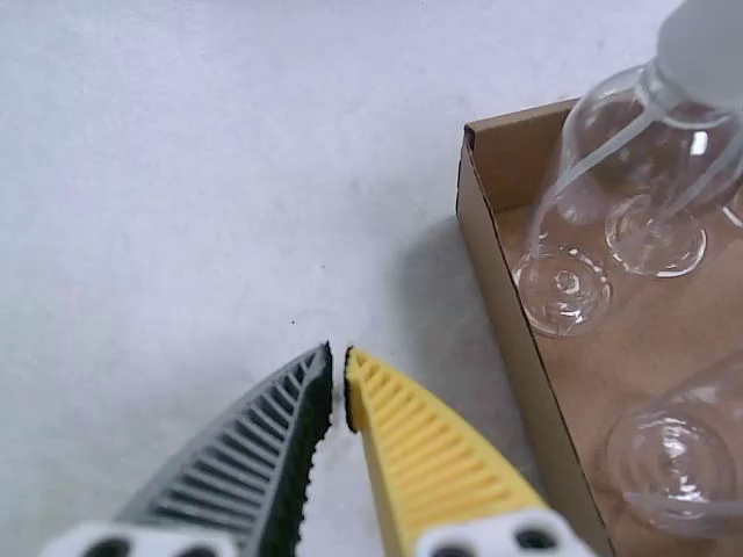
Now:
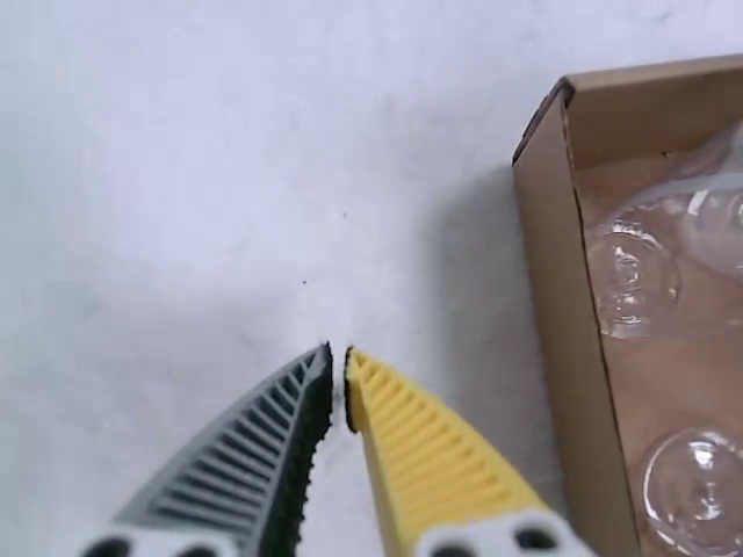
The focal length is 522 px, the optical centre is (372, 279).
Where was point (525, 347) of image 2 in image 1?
[487, 355]
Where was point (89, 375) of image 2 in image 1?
[111, 420]
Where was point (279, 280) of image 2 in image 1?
[271, 323]
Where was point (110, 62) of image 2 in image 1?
[135, 178]
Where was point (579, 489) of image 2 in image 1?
[546, 461]
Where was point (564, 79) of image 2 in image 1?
[466, 126]
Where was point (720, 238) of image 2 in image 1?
[638, 248]
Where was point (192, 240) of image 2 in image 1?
[198, 300]
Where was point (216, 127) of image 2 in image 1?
[217, 214]
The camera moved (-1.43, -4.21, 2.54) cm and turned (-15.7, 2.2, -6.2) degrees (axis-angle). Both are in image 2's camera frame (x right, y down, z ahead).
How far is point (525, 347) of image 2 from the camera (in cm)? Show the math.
Match in image 1: (487, 355)
Lens distortion: small
With the camera's turn undone = (487, 355) rotated by (15.7, -2.2, 6.2) degrees = (465, 222)
Shift in y = 222 - 347 = -125 px
Pixels from centre = 222 - 279 = -57 px
Depth = (focal length * move down - pixels from centre * move ahead) / shift = (522 * (-4.21) - (-57) * 2.54) / (-125) = (-2197.62 - (-144.78)) / (-125) = -2052.84 / (-125) = 16.4 cm
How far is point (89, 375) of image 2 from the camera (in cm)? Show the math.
Match in image 1: (111, 420)
Lens distortion: small
With the camera's turn undone = (111, 420) rotated by (15.7, -2.2, 6.2) degrees = (87, 246)
Shift in y = 246 - 375 = -129 px
Pixels from centre = 246 - 279 = -33 px
Depth = (focal length * move down - pixels from centre * move ahead) / shift = (522 * (-4.21) - (-33) * 2.54) / (-129) = (-2197.62 - (-83.82)) / (-129) = -2113.8 / (-129) = 16.4 cm
